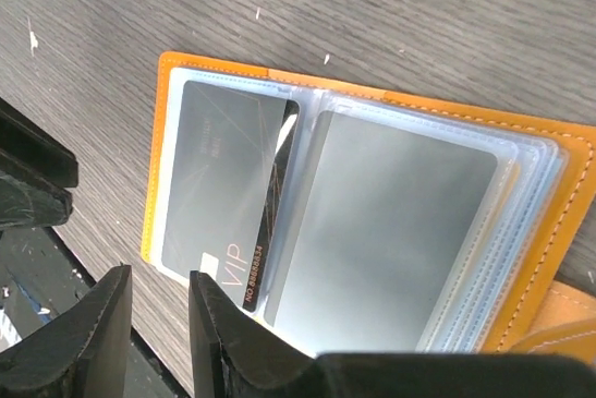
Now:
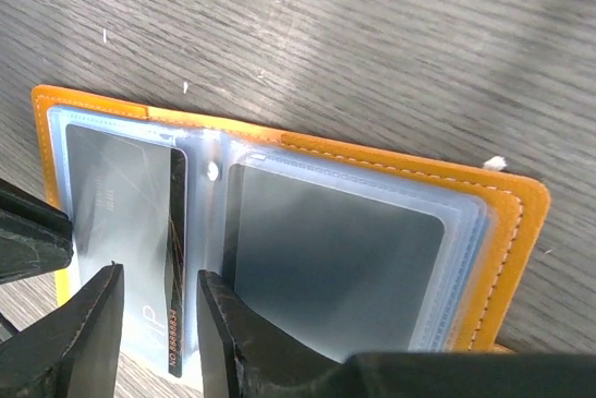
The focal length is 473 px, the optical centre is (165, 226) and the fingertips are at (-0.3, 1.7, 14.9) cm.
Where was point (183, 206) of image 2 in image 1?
[288, 152]
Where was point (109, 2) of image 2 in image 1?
out of view
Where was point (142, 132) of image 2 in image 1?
[260, 87]
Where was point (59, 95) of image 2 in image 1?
[187, 59]
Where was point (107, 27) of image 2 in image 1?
[262, 6]
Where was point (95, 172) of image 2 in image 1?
[206, 123]
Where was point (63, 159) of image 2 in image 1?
[176, 111]
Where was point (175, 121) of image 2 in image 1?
[292, 81]
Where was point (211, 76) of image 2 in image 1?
[354, 50]
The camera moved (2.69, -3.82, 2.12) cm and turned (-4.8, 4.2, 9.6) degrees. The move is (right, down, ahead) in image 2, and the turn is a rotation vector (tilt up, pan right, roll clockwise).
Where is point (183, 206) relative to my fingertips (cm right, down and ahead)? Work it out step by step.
Match in image 1: (288, 152)
Lens distortion: small
Corrected for the turn = (288, 152) rotated by (4.8, -4.2, -9.6) degrees = (236, 96)
Shift in y = 96 − 206 = -110 px
Pixels from centre = 96 − 226 = -130 px
Depth = (focal length × move down − pixels from centre × move ahead) ÷ shift = (473 × (-3.82) − (-130) × 2.12) ÷ (-110) = (-1806.86 − (-275.6)) ÷ (-110) = -1531.26 ÷ (-110) = 13.9 cm
Right of the camera = (x − centre x) × depth ÷ focal length = (183 − 165) × 13.9 ÷ 473 = 0.5 cm
Down from the camera = (y − centre y) × depth ÷ focal length = (206 − 226) × 13.9 ÷ 473 = -0.6 cm
From the fingertips = (right, down, depth) − fingertips = (0.5, -0.6, 13.9) − (-0.3, 1.7, 14.9) = (0.8, -2.3, -1.0) cm
Is that point where the fingertips would close? no
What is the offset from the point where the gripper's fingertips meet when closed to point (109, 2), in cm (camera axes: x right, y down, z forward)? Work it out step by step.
Match in image 1: out of view, so can't triangulate
Estimated depth ≈ 14.6 cm
Right of the camera = (x − centre x) × depth ÷ focal length = (109 − 165) × 14.6 ÷ 473 = -1.7 cm
Down from the camera = (y − centre y) × depth ÷ focal length = (2 − 226) × 14.6 ÷ 473 = -6.9 cm
From the fingertips = (right, down, depth) − fingertips = (-1.7, -6.9, 14.6) − (-0.3, 1.7, 14.9) = (-1.4, -8.6, -0.3) cm
Is that point where the fingertips would close? no
